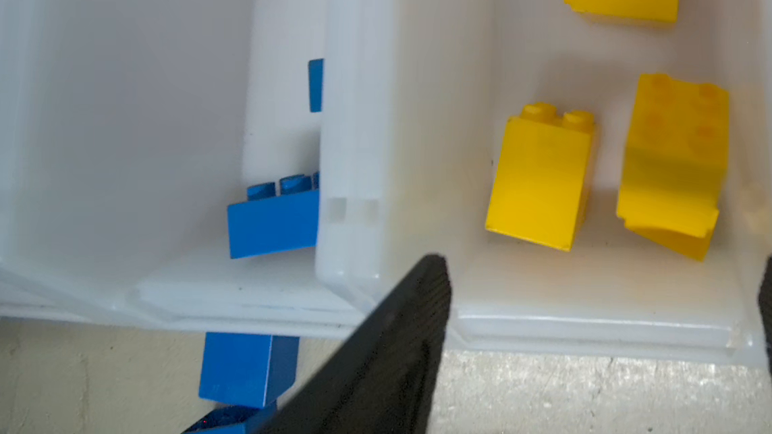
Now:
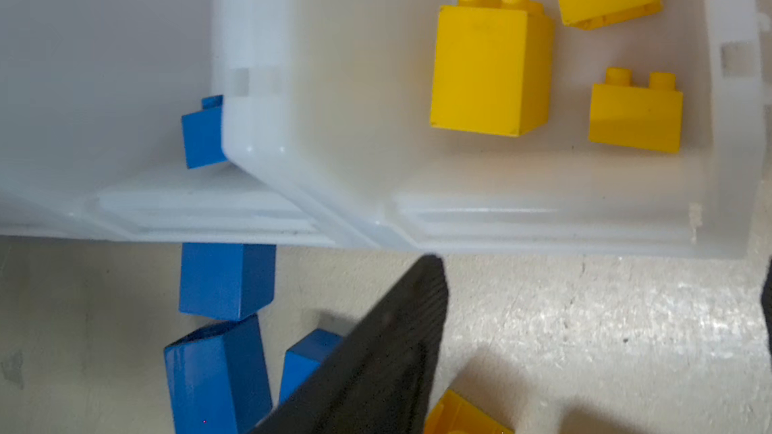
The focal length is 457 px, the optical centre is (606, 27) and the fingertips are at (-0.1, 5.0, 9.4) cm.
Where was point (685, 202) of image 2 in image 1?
[721, 311]
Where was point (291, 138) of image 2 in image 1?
[383, 262]
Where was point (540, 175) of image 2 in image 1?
[582, 278]
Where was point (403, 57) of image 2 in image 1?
[464, 164]
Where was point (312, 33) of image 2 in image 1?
[403, 162]
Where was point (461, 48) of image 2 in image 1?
[525, 160]
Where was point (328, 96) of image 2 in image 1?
[411, 217]
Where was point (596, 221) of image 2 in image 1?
[638, 327]
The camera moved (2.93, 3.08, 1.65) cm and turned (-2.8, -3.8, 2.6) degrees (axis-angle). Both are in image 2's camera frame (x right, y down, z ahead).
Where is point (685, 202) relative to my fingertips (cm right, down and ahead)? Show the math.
In image 1: (721, 311)
Lens distortion: small
Without the rotation = (721, 311) rotated by (2.8, 3.8, -2.6) degrees = (762, 280)
Disparity in y = 280 - 202 = 78 px
Pixels from centre = 280 - 27 = 253 px
Depth = (focal length * move down - pixels from centre * move ahead) / disparity = (457 * 3.08 - 253 * 1.65) / 78 = (1407.56 - 417.45) / 78 = 990.11 / 78 = 12.7 cm
Right of the camera ~ 2.2 cm
Down from the camera ~ 4.6 cm
From the fingertips = (right, down, depth) - fingertips = (2.2, 4.6, 12.7) - (-0.1, 5.0, 9.4) = (2.3, -0.4, 3.3) cm
Is that point where the fingertips would close? no
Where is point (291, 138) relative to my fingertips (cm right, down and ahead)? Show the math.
In image 1: (383, 262)
Lens distortion: small
Without the rotation = (383, 262) rotated by (2.8, 3.8, -2.6) degrees = (434, 237)
Disparity in x = 434 - 291 = 143 px
Pixels from centre = 434 - 606 = -172 px
Depth = (focal length * move right - pixels from centre * move ahead) / disparity = (457 * 2.93 - (-172) * 1.65) / 143 = (1339.01 - (-283.8)) / 143 = 1622.81 / 143 = 11.3 cm
Right of the camera = (x - centre x) * depth / focal length = (291 - 606) * 11.3 / 457 = -7.8 cm
Down from the camera = (y - centre y) * depth / focal length = (138 - 27) * 11.3 / 457 = 2.7 cm
From the fingertips = (right, down, depth) - fingertips = (-7.8, 2.7, 11.3) - (-0.1, 5.0, 9.4) = (-7.7, -2.3, 1.9) cm
Is that point where the fingertips would close? no
